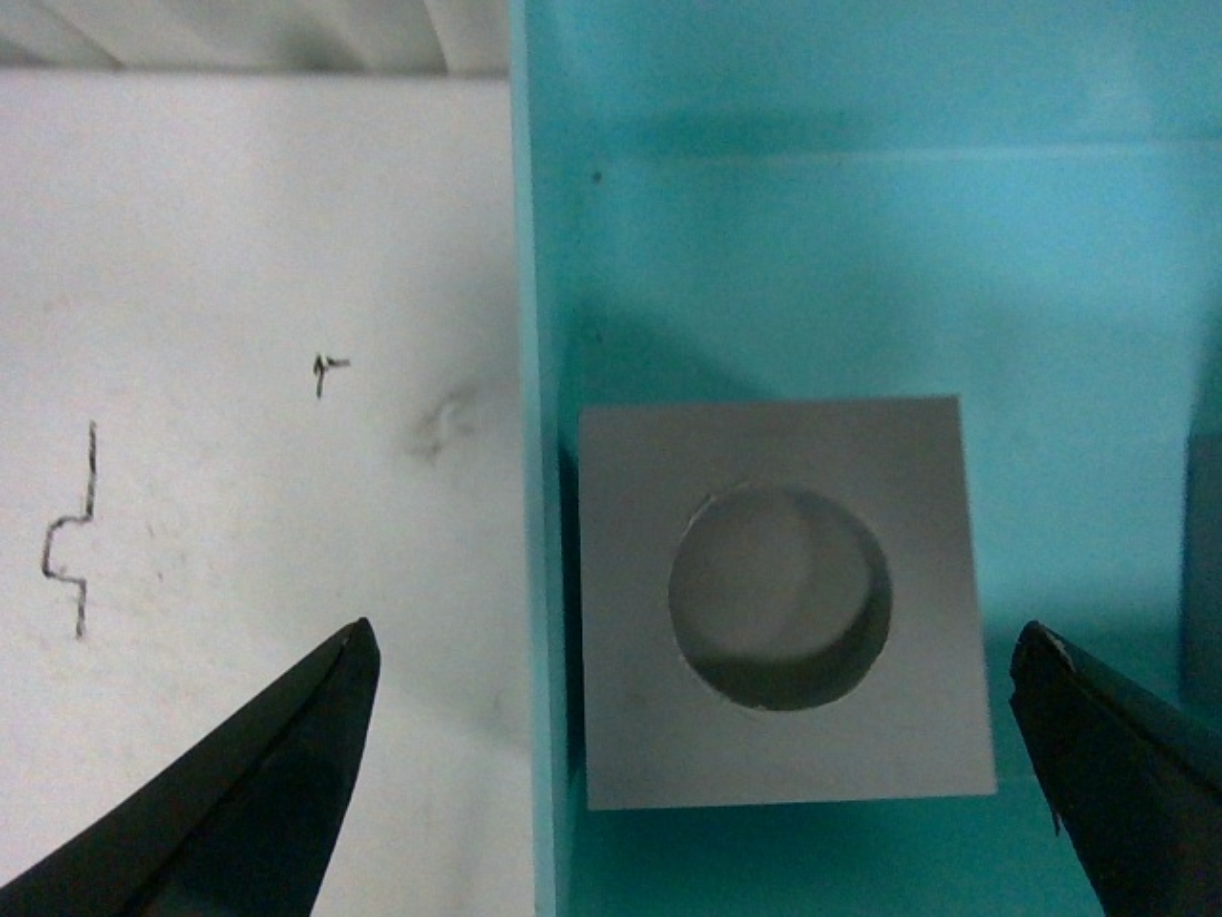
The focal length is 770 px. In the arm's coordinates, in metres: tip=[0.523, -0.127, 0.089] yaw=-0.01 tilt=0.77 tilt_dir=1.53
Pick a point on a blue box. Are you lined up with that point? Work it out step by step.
Blue box: pixel (795, 199)
Going straight down, the gripper lands at: (636, 643)
Gap right in the picture ≈ 0.059 m
Gap up in the picture ≈ 0.153 m
Picture right, in the arm's axes = (cos(yaw), sin(yaw)) = (cos(-0.01), sin(-0.01)) = (1.000, -0.010)
Picture up, in the arm's axes = (-sin(yaw), cos(yaw)) = (0.010, 1.000)
Move = gap right * picture right + gap up * picture up = 0.059 * (1.000, -0.010) + 0.153 * (0.010, 1.000) = (0.061, 0.152) m
Target = tip + move = (0.523, -0.127) + (0.061, 0.152) = (0.584, 0.025) m
Distance to move = sqrt(0.061^2 + 0.152^2) = 0.164 m
Lined up (within 0.02 m)? 0.164 >= 0.02, so no
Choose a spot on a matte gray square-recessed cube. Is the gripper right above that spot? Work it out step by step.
Matte gray square-recessed cube: pixel (783, 648)
Going straight down, the gripper lands at: (636, 643)
Gap right in the picture ≈ 0.035 m
Gap up in the picture ≈ 0.000 m
Picture right, in the arm's axes = (cos(yaw), sin(yaw)) = (cos(-0.01), sin(-0.01)) = (1.000, -0.010)
Picture up, in the arm's axes = (-sin(yaw), cos(yaw)) = (0.010, 1.000)
Move = gap right * picture right + gap up * picture up = 0.035 * (1.000, -0.010) + 0.000 * (0.010, 1.000) = (0.035, 0.000) m
Target = tip + move = (0.523, -0.127) + (0.035, 0.000) = (0.558, -0.127) m
Distance to move = sqrt(0.035^2 + 0.000^2) = 0.035 m
Lined up (within 0.02 m)? 0.035 >= 0.02, so no
